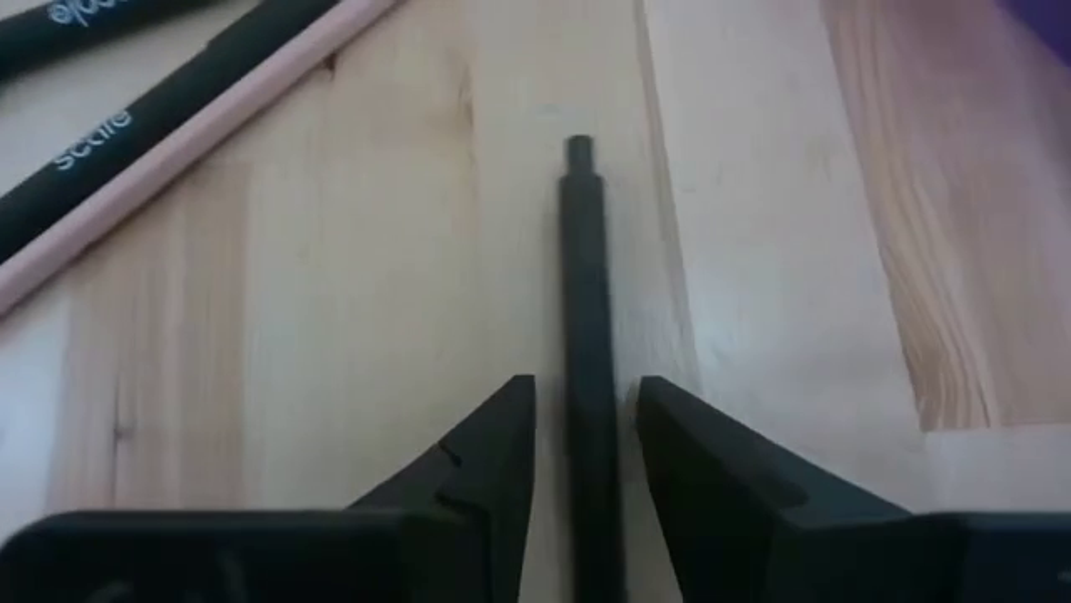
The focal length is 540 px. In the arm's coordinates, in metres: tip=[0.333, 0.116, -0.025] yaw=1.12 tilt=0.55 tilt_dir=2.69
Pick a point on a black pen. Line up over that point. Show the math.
Black pen: at (584, 319)
Going straight down, the gripper lands at: (589, 398)
Offset right in the picture ≈ -0.002 m
Offset up in the picture ≈ 0.015 m
Picture right, in the arm's axes = (cos(yaw), sin(yaw)) = (cos(1.12), sin(1.12)) = (0.436, 0.900)
Picture up, in the arm's axes = (-sin(yaw), cos(yaw)) = (-0.900, 0.436)
Move = offset right * picture right + offset up * picture up = -0.002 * (0.436, 0.900) + 0.015 * (-0.900, 0.436) = (-0.014, 0.005) m
Goal = tip + move = (0.333, 0.116) + (-0.014, 0.005) = (0.319, 0.121) m
Distance to move = sqrt((-0.014)^2 + 0.005^2) = 0.015 m
Already lined up (within 0.02 m)? 0.015 < 0.02, so yes
